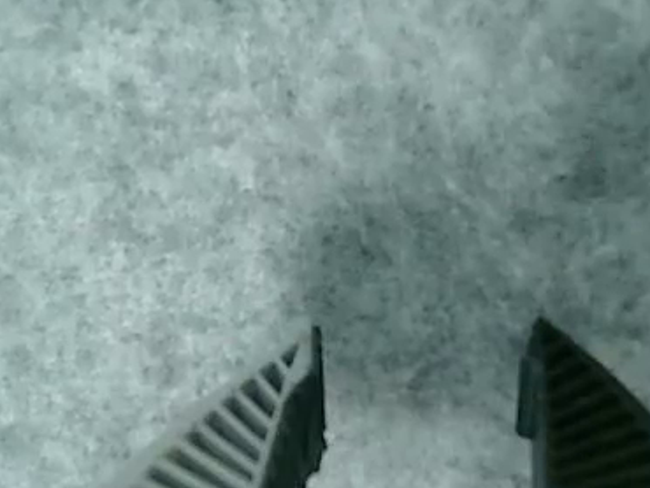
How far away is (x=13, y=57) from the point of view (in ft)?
0.417

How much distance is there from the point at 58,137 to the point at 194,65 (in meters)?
0.025

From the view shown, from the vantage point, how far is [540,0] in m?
0.111

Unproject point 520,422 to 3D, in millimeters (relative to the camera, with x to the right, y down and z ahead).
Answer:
(29, 27, 115)

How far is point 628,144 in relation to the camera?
11.2cm

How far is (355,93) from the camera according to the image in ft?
0.386

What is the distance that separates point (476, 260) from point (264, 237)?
0.033 m

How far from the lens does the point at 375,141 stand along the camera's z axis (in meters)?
0.119

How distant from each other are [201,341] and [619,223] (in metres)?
0.068

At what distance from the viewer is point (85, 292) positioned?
13.3 centimetres

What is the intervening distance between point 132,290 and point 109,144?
0.076 ft

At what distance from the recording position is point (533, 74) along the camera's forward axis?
113 mm

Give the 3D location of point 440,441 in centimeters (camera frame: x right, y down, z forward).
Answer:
(1.8, 3.1, 12.4)

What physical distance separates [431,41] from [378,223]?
28mm

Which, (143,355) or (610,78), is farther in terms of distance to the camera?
(143,355)

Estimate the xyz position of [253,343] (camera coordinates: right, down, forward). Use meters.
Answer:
(-0.011, 0.016, 0.128)

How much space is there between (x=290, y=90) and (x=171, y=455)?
0.055 m

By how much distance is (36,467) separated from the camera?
140mm

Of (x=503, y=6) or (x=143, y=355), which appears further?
(x=143, y=355)

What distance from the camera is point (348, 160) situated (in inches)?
4.72
